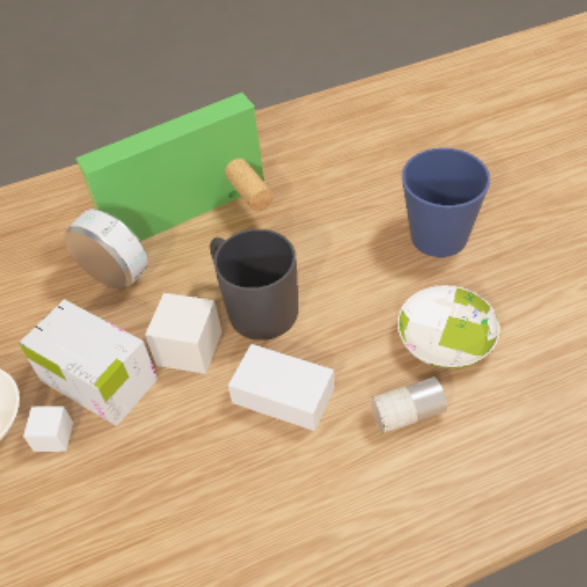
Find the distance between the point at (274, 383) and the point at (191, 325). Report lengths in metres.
0.097 meters.
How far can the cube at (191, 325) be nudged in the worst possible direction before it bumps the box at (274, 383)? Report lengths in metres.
0.038 meters.
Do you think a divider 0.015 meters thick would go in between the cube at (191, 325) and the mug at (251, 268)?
No.
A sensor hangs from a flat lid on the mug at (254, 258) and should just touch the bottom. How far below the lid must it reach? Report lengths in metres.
0.077 meters.
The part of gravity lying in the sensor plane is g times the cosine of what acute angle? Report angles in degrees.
51 deg.
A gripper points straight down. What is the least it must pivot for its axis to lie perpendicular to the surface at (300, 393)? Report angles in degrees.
0 deg.
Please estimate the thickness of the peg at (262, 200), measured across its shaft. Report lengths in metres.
0.029 meters.
